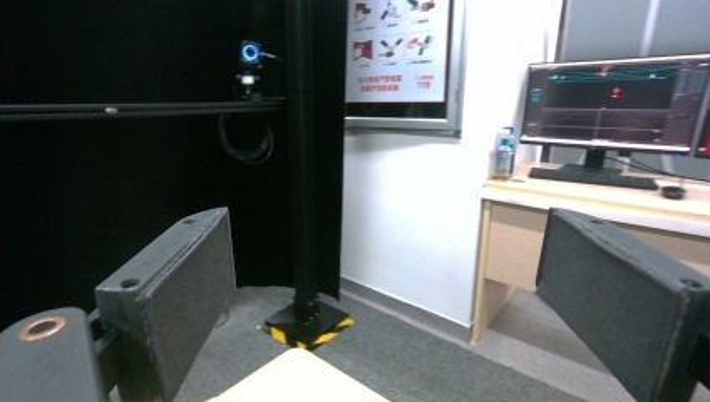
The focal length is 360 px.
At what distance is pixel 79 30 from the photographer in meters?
0.99

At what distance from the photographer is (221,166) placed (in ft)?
4.72

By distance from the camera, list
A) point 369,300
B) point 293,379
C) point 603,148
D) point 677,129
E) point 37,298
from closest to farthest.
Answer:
point 293,379 < point 37,298 < point 677,129 < point 603,148 < point 369,300

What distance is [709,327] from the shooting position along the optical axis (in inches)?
2.46

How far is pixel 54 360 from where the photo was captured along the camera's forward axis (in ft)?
0.17

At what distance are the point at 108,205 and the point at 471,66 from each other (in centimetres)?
133.8

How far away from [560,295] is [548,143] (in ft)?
5.68

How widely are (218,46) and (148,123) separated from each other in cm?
37.8

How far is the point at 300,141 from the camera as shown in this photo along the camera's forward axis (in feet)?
4.89

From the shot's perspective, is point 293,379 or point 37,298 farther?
point 37,298

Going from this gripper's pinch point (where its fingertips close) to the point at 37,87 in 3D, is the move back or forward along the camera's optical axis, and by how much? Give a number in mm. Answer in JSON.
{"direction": "forward", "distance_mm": 832}

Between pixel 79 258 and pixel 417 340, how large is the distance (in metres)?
1.32

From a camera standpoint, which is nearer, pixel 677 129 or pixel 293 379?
pixel 293 379

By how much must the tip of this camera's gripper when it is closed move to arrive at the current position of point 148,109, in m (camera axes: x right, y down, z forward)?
(-0.638, -0.290, 0.993)

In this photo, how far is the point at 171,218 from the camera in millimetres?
1337

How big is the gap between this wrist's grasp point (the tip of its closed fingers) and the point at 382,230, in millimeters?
1677

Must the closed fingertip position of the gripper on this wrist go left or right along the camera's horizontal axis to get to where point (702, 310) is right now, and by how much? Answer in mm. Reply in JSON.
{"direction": "right", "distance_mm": 50}

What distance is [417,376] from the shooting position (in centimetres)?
141.6

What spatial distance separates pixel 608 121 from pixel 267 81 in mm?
1368

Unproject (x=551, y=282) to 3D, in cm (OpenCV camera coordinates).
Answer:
(5.2, 2.1, 9.4)

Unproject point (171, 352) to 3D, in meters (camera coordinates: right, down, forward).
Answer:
(-0.035, 0.029, 0.069)

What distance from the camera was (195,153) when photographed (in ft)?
4.40

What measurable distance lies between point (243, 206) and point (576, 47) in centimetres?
175.6

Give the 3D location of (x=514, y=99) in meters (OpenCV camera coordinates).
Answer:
(0.688, -0.434, 1.538)

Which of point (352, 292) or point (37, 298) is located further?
point (352, 292)

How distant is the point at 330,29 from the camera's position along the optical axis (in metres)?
1.37

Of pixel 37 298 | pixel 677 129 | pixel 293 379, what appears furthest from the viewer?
pixel 677 129
